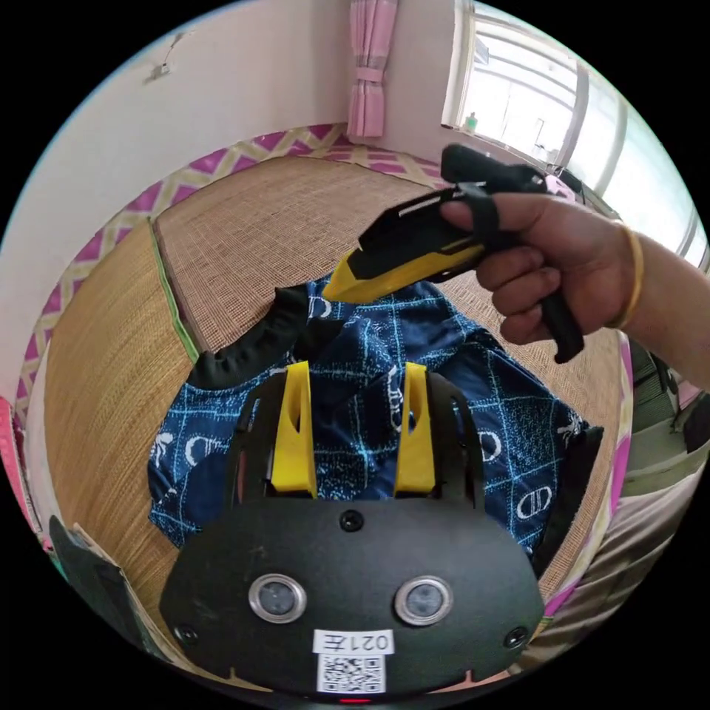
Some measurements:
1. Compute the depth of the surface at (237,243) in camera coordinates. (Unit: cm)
52
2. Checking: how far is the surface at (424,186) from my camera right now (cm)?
79
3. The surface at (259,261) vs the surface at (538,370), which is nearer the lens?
surface at (538,370)
